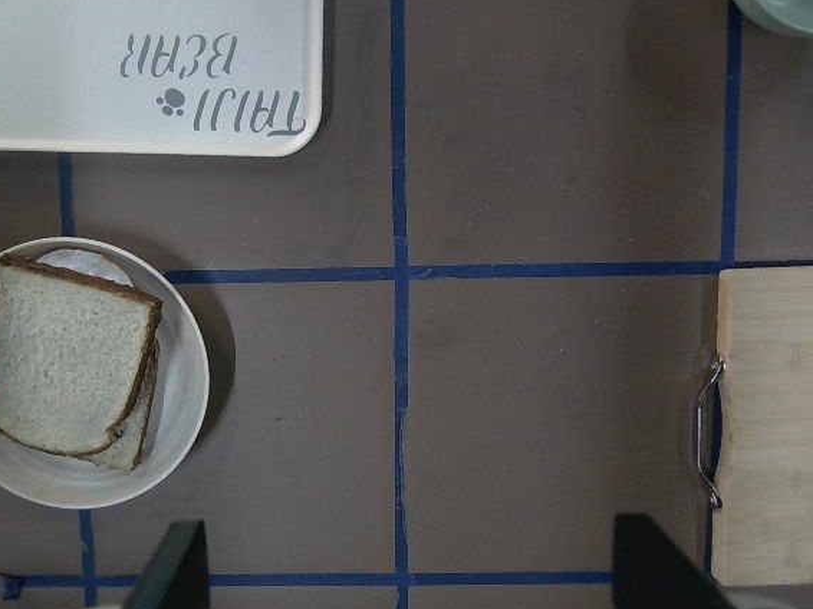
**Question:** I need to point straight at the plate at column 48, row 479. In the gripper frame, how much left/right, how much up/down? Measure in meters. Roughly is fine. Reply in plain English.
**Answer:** The alignment correction needed for the plate at column 48, row 479 in the gripper's own frame is 0.24 m left and 0.12 m down.

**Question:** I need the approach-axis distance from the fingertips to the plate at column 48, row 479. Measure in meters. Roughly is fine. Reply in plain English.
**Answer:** The gripper's remaining advance to be level with the plate at column 48, row 479 is 0.33 m.

